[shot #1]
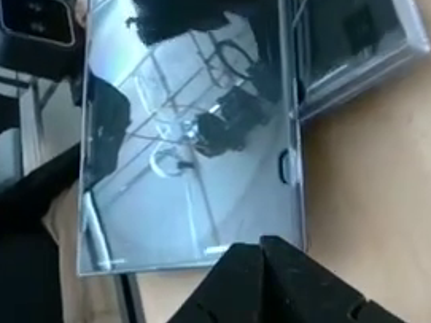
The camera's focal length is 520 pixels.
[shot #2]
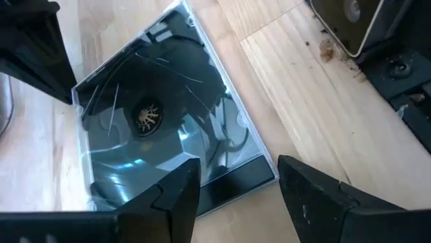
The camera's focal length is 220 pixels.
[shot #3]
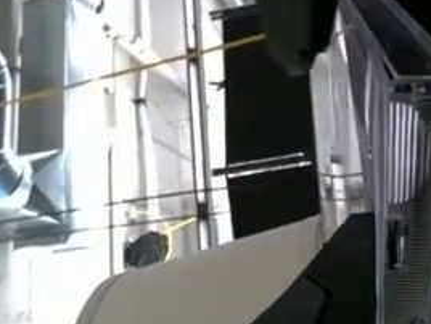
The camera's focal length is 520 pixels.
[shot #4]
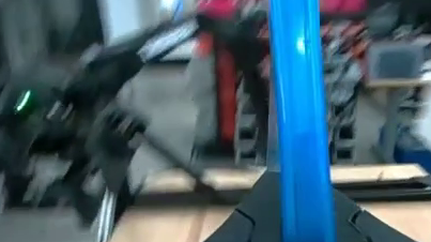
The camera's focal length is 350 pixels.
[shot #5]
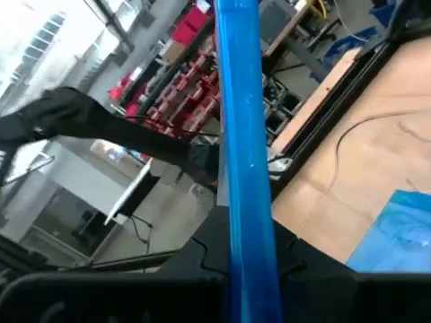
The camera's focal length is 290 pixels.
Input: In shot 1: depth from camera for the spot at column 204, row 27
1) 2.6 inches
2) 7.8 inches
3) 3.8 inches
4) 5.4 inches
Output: 2) 7.8 inches
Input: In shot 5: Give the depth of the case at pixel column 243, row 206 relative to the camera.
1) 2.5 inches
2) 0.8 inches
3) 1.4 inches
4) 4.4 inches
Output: 1) 2.5 inches
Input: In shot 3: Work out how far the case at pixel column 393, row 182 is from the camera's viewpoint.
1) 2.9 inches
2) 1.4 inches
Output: 1) 2.9 inches
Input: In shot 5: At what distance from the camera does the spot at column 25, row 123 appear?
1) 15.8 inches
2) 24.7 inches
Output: 1) 15.8 inches
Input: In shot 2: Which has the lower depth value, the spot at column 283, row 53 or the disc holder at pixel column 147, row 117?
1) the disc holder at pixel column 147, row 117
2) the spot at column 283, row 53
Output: 2) the spot at column 283, row 53
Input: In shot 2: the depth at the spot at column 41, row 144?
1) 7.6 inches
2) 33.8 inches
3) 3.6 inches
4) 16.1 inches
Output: 1) 7.6 inches
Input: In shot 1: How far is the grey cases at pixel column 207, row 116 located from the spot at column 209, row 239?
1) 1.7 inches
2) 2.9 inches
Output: 1) 1.7 inches
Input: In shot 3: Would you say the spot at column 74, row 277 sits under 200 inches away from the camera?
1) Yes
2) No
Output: 1) Yes
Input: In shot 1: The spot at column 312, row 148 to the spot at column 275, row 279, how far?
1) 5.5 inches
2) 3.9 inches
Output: 2) 3.9 inches
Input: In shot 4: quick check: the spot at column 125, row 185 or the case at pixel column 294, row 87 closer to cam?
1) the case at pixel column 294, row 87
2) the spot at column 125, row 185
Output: 1) the case at pixel column 294, row 87
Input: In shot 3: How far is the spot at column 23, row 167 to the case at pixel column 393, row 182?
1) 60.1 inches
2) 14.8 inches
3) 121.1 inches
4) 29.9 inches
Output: 3) 121.1 inches
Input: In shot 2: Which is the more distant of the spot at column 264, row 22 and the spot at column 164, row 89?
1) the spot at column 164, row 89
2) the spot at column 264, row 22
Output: 1) the spot at column 164, row 89
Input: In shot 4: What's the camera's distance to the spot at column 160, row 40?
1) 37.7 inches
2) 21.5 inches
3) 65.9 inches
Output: 2) 21.5 inches
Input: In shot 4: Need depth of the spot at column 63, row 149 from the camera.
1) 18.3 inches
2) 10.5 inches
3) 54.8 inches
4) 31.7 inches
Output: 1) 18.3 inches
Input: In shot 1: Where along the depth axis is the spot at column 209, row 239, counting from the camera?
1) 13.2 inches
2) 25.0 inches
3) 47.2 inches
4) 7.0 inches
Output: 4) 7.0 inches
